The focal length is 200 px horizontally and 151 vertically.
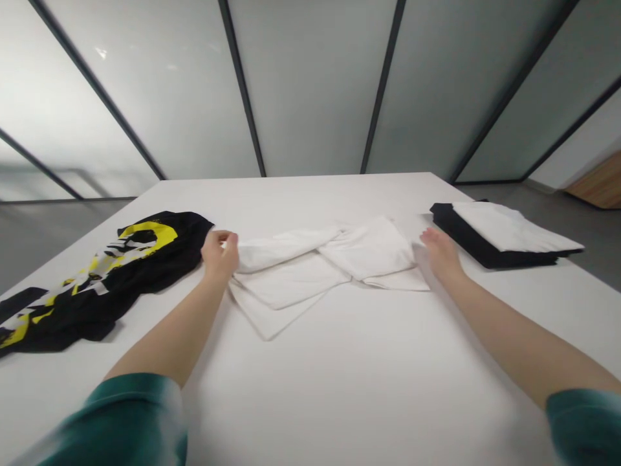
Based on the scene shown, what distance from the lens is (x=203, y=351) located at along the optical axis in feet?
1.01

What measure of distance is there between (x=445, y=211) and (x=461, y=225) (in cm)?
7.0

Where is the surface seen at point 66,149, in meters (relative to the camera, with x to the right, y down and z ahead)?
(-2.200, -0.997, 1.771)

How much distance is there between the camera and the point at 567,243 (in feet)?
1.43

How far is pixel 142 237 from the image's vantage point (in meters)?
0.53

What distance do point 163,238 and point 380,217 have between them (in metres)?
0.60

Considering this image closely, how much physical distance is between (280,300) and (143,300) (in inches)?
10.80

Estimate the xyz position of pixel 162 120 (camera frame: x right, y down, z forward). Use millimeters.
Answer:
(-1098, -1105, 1476)

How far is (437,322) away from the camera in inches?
13.68

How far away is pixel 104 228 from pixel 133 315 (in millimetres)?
425

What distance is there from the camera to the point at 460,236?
0.52 metres

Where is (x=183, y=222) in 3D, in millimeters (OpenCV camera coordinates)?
(-381, -40, 595)

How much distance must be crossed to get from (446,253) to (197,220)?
651 millimetres

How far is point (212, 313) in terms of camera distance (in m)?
0.33

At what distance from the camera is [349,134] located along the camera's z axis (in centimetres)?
173.1

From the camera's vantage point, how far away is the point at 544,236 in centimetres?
44.6

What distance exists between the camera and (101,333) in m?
0.33

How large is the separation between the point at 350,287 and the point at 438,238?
9.23 inches
